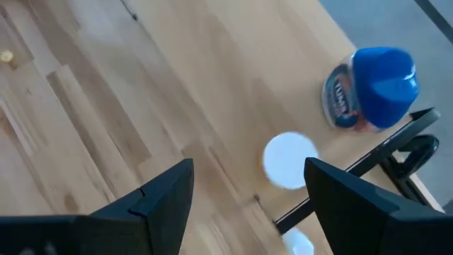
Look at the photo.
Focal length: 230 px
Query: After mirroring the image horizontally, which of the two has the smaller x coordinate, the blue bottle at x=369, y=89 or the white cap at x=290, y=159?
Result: the blue bottle
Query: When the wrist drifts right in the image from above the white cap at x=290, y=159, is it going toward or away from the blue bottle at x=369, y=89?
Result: toward
